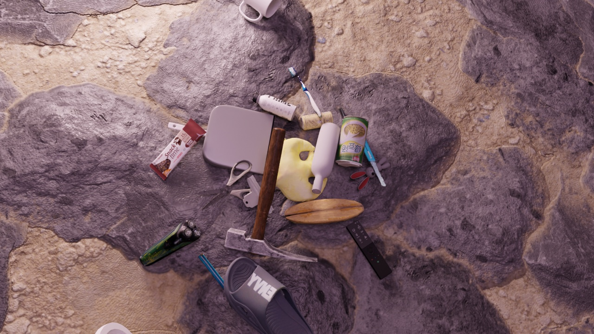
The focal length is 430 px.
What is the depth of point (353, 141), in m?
1.046
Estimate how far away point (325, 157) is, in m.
1.023
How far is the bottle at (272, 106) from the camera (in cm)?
111.2
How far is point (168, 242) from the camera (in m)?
0.946
